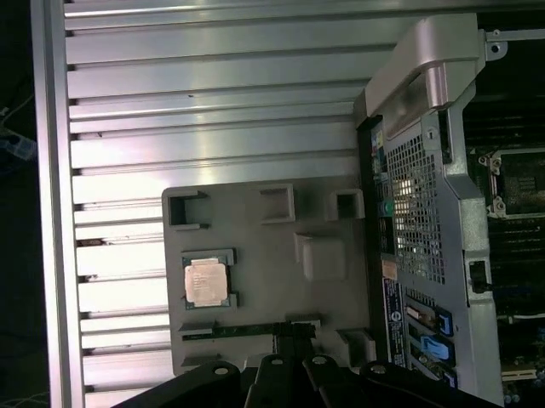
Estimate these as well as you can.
Tell me the depth offset from the point at <409, 84> to the point at <120, 69>. Give it in metres.
about 0.128 m
Where along the depth axis is the point at <25, 59>, counting from the camera (metres)?
about 1.202 m
How far is the point at <64, 83> from me, looking through this camera (metres)?
about 0.375 m
Which sits further from the lens, the point at <406, 385> or the point at <105, 314>?
the point at <105, 314>
Please determine how far apart the point at <332, 337> and the point at <25, 59> are. Give it in metres.
about 1.439 m
Is the point at <332, 337> less than 0.3 m from the camera?
nope
